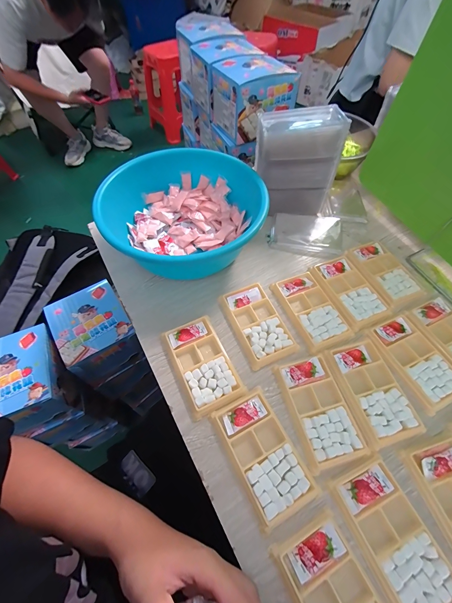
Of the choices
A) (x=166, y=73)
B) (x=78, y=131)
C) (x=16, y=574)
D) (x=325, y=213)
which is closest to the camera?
(x=16, y=574)

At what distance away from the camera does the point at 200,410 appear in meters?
0.357

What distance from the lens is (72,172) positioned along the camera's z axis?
181.1 cm

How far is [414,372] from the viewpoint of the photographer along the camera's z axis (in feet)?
1.278

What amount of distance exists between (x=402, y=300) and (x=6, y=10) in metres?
1.659

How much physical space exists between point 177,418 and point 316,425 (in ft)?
0.604

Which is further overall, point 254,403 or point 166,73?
point 166,73

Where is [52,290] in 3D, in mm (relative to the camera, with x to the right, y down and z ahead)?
(-536, -35, 835)

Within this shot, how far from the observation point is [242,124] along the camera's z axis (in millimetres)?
667

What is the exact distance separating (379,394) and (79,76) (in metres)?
2.459

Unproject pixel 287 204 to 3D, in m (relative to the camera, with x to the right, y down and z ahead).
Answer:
(0.132, -0.208, 0.577)

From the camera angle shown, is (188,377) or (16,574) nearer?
(16,574)

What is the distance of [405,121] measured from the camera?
1.709ft

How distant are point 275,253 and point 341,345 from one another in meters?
0.213

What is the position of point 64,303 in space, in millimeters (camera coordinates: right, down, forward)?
(-366, 4, 609)

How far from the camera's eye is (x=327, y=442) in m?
0.337

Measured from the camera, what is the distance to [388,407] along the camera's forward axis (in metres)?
0.361

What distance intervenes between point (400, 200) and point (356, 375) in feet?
1.395

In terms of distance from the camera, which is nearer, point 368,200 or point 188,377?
point 188,377

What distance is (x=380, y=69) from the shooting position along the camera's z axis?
828 mm

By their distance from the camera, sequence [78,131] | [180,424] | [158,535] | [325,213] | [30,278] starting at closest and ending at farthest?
[158,535] < [180,424] < [325,213] < [30,278] < [78,131]

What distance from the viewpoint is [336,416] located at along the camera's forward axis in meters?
0.355

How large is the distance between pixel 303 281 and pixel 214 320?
16.9cm
